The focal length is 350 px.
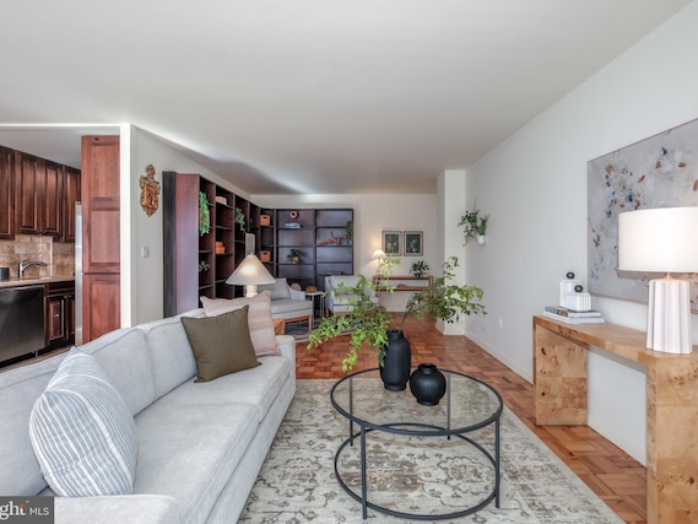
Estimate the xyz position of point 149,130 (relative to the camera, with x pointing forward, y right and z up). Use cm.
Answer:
(366, -202, 134)

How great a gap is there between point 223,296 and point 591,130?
462cm

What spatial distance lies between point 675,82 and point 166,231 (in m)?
4.47

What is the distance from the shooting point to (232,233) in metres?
5.13

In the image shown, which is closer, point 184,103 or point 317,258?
point 184,103

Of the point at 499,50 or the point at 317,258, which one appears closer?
the point at 499,50

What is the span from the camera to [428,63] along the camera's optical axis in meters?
2.26

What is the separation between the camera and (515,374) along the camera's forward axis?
3450 millimetres

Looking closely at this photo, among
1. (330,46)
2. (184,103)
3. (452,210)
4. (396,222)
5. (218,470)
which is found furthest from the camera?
(396,222)

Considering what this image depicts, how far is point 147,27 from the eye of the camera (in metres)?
1.97

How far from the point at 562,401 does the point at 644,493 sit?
732mm

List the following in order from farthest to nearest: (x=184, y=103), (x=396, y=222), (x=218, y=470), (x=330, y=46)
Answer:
(x=396, y=222)
(x=184, y=103)
(x=330, y=46)
(x=218, y=470)

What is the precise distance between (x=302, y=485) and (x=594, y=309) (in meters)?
2.16

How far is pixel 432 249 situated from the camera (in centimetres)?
718

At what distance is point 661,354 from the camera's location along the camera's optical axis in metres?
1.50

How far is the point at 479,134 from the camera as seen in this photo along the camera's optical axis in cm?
359

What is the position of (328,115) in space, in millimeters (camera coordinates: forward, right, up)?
(3128, -178, 1295)

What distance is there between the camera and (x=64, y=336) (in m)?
4.61

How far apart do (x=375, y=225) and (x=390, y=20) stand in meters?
5.41

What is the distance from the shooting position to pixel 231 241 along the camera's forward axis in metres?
5.14

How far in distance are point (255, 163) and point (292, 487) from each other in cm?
405

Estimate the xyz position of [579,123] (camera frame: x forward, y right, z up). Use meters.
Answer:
(2.54, 1.71, 1.03)
